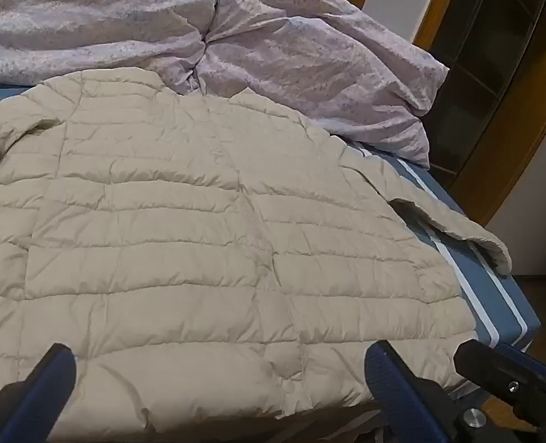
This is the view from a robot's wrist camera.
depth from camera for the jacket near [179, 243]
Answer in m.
0.277 meters.
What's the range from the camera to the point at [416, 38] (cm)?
84.0 centimeters.
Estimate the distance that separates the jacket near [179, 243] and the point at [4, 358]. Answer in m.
0.164 meters.
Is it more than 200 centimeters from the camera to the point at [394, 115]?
No.
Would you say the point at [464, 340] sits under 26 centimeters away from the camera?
No.
